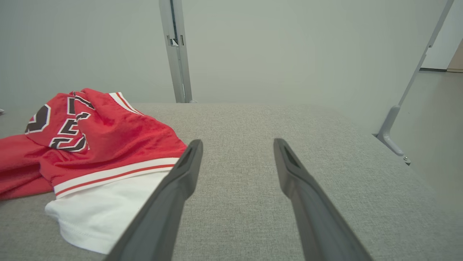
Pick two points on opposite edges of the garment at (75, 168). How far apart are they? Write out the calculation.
Actual span ~ 16.8 cm
Edge pixels: (45, 212), (124, 98)
Span in pixels = sqrt((124 - 45)**2 + (212 - 98)**2) = 139 px
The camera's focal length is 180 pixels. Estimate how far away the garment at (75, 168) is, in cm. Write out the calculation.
Distance from the camera = focal length * actual span / span in pixels = 180 * 16.8 / 139 = 21.8 cm
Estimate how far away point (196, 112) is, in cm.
40.8
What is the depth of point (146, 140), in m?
0.243
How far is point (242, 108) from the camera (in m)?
0.439
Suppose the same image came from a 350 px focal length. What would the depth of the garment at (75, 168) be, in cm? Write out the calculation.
Distance from the camera = focal length * actual span / span in pixels = 350 * 16.8 / 139 = 42.3 cm
